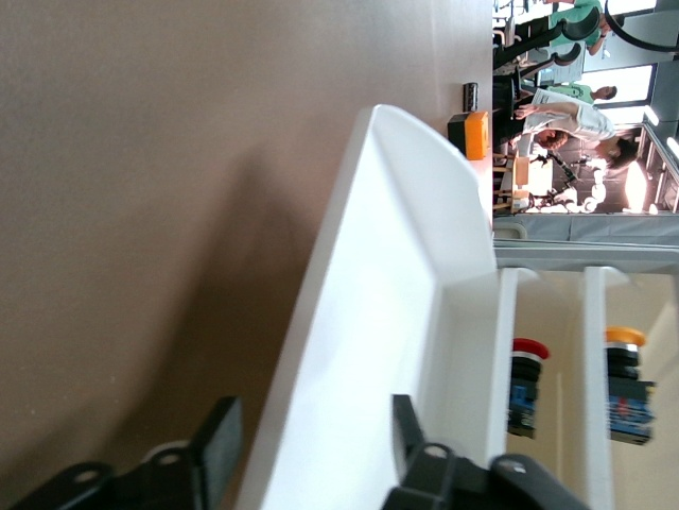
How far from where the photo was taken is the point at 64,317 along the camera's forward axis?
0.561ft

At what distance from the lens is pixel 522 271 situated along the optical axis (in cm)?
37.8

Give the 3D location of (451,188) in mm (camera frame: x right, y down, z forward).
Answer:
(76, -49, 286)

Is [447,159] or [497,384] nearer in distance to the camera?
[447,159]

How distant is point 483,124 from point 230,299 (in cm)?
66.0

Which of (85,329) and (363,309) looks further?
(363,309)

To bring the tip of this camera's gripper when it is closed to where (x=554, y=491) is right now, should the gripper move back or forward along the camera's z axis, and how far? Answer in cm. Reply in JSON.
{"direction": "back", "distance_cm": 6.9}

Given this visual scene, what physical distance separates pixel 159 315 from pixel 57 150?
90 millimetres

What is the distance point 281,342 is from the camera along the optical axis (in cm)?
31.7

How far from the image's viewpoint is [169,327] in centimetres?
22.0

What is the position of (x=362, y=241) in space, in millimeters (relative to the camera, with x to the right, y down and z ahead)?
(12, -11, 260)

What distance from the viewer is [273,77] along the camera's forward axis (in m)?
0.292

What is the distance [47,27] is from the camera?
16.0 cm

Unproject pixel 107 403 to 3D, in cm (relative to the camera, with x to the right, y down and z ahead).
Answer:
(-10.9, 6.7, 19.0)

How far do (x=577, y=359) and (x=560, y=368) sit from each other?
0.031 meters

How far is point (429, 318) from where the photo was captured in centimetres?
35.3

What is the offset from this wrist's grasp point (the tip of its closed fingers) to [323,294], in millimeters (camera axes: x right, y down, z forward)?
(2, -47, 14)

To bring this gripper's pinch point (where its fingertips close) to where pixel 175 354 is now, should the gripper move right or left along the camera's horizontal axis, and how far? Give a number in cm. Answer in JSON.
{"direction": "left", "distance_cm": 8.1}

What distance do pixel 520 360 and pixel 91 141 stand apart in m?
0.347

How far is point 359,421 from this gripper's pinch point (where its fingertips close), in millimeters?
86

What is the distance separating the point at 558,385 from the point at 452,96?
25.66 inches

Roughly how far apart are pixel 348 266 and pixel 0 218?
163mm

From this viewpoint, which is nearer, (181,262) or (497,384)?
(181,262)

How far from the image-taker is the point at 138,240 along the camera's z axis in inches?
7.90

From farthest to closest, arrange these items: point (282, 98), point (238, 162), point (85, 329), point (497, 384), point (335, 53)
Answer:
point (335, 53), point (497, 384), point (282, 98), point (238, 162), point (85, 329)

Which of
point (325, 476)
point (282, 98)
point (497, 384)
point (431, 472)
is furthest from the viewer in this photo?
point (497, 384)

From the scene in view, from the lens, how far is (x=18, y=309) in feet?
0.510
